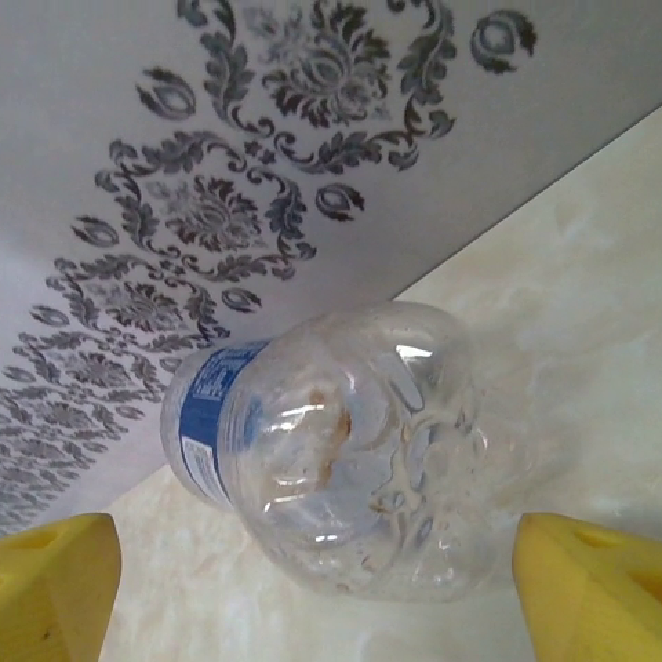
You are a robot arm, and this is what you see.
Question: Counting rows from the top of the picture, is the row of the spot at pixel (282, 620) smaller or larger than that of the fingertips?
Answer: Larger.

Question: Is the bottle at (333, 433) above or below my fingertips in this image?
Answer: Above.

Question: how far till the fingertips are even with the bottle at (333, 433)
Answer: 0.7 in.

